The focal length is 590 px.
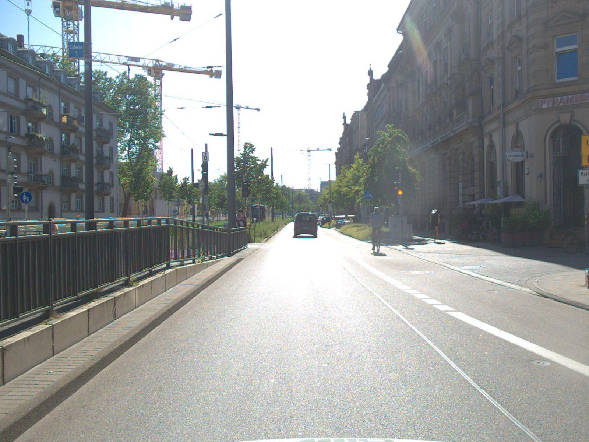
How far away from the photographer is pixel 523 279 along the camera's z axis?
13.7 metres

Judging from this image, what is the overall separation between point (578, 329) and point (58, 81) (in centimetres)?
6224

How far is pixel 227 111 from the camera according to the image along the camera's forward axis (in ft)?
79.7

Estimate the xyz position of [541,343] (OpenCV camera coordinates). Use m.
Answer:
(3.00, 1.42, 7.14)

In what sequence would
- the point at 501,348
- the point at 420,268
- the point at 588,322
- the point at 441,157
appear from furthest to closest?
1. the point at 441,157
2. the point at 420,268
3. the point at 588,322
4. the point at 501,348

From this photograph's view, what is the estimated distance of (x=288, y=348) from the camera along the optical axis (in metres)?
6.83

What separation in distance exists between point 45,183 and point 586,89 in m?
49.5

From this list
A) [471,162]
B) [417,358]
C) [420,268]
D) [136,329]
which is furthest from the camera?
[471,162]

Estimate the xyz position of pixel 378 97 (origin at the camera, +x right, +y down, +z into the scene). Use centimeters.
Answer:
(1120, -1560, 7859)

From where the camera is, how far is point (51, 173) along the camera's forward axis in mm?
61217

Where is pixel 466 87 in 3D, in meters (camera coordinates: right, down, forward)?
(10.91, -8.05, 37.18)

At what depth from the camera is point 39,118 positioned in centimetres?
5801

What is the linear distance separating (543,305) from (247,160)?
3135cm

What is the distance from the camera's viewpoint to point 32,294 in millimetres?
5732

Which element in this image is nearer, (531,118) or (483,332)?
(483,332)

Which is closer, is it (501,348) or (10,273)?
(10,273)

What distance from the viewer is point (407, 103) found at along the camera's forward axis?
58.1m

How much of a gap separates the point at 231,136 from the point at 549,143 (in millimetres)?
13630

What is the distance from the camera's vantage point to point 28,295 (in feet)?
18.8

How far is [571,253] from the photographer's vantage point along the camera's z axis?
70.5 feet

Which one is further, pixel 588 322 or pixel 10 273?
pixel 588 322

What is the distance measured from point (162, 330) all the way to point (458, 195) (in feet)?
115

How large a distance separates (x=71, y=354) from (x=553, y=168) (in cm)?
2406
